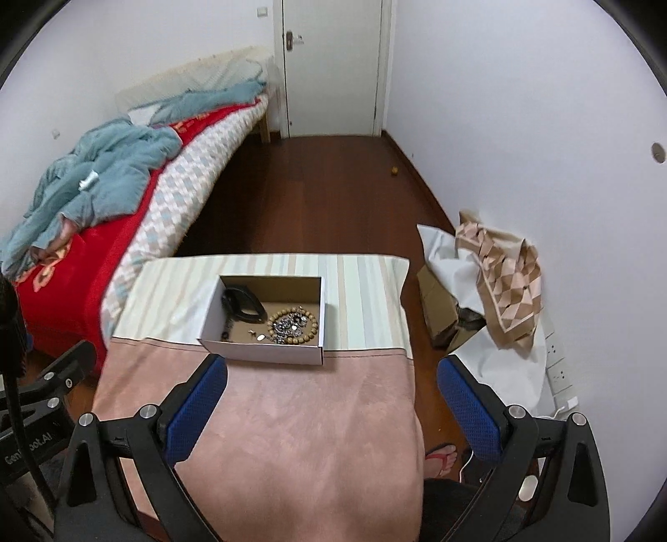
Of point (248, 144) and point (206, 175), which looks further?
point (248, 144)

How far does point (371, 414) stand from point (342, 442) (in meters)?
0.06

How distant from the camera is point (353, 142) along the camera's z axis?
2.01 metres

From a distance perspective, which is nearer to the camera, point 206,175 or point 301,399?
point 301,399

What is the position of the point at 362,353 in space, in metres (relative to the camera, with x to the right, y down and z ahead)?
(0.049, 0.111, 0.395)

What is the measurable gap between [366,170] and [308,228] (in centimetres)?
74.8

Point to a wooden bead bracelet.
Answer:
(294, 325)

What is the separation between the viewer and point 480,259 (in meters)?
0.81

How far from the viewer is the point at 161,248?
56.0cm

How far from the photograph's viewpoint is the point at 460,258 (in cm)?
82.0

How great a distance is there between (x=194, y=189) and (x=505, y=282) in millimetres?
1029

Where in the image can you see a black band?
(244, 305)

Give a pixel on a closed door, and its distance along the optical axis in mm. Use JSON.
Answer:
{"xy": [334, 63], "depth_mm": 1541}

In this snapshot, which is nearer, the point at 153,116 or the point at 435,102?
the point at 435,102

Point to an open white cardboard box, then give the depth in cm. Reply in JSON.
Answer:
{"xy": [267, 352], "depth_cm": 34.7}

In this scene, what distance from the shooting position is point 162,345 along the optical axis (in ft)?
1.26

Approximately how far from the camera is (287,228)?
4.120ft

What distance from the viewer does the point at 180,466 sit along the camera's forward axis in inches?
10.31

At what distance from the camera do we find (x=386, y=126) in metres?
2.00

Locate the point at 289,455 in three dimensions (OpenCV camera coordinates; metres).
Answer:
(-0.059, 0.238, 0.294)

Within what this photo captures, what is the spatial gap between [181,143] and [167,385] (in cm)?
95.5

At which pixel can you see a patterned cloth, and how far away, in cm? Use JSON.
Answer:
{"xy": [500, 275], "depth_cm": 68.0}
